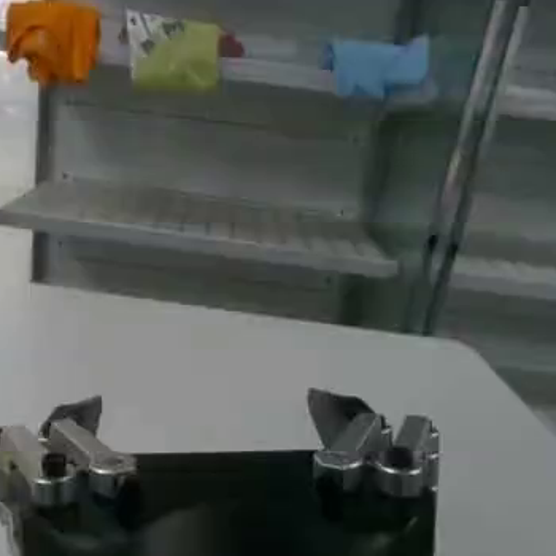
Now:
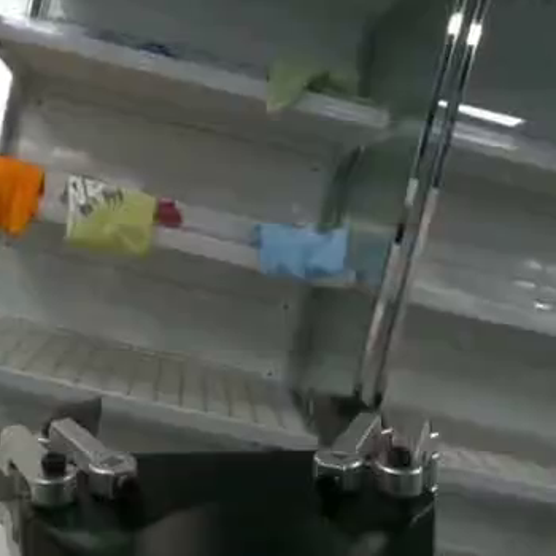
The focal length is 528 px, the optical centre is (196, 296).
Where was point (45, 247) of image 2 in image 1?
[105, 101]
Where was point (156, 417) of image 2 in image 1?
[237, 254]
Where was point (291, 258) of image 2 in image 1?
[368, 76]
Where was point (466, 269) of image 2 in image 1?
out of view
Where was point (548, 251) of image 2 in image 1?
out of view
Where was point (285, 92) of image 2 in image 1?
out of view
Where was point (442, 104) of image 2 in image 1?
out of view
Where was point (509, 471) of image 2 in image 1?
out of view
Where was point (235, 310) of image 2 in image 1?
[305, 148]
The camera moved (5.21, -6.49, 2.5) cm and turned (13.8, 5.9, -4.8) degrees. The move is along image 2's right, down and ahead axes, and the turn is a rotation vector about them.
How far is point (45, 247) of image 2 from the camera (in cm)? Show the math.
In image 1: (105, 101)
Lens distortion: small
With the camera's turn undone = (105, 101) rotated by (-13.8, -5.9, 4.8) degrees = (66, 225)
Disparity in y = 225 - 247 = -22 px
Pixels from centre = 225 - 296 = -71 px
Depth = (focal length · move down - pixels from centre · move ahead) / disparity = (528 · (-6.49) - (-71) · 2.5) / (-22) = (-3426.72 - (-177.5)) / (-22) = -3249.22 / (-22) = 147.7 cm
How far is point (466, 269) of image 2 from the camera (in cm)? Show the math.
In image 1: out of view, so can't triangulate
Estimated depth ≈ 145.2 cm
